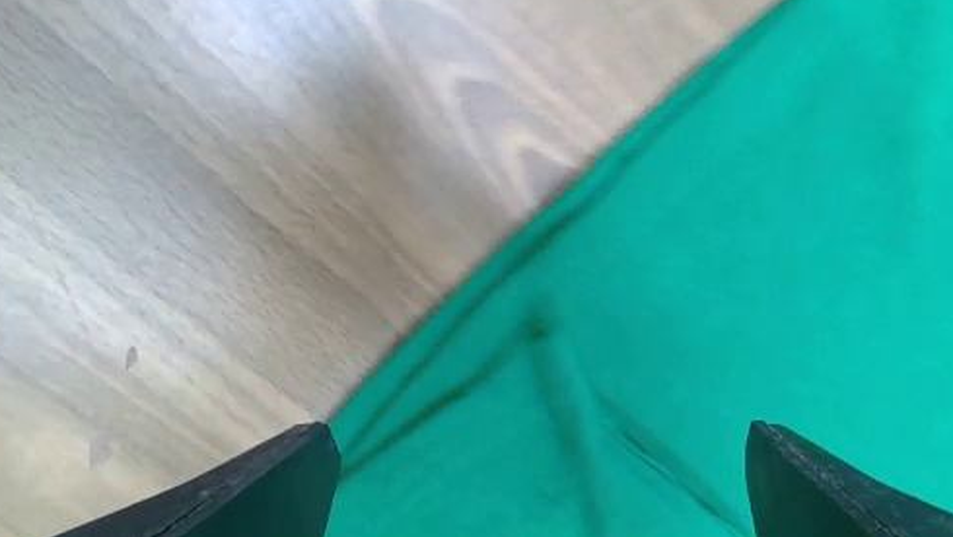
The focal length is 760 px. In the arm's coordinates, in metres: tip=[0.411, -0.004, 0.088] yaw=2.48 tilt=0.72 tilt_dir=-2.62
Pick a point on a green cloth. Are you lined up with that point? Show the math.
Green cloth: at (889, 234)
Spot straight below the gripper: (472, 362)
Gap right in the picture ≈ 0.132 m
Gap up in the picture ≈ 0.032 m
Picture right, in the arm's axes = (cos(yaw), sin(yaw)) = (cos(2.48), sin(2.48)) = (-0.789, 0.614)
Picture up, in the arm's axes = (-sin(yaw), cos(yaw)) = (-0.614, -0.789)
Move = gap right × picture right + gap up × picture up = 0.132 × (-0.789, 0.614) + 0.032 × (-0.614, -0.789) = (-0.124, 0.056) m
New position = tip + move = (0.411, -0.004) + (-0.124, 0.056) = (0.287, 0.052) m
Distance to move = √((-0.124)² + 0.056²) = 0.136 m
Lined up (within 0.02 m)? 0.136 ≥ 0.02, so no
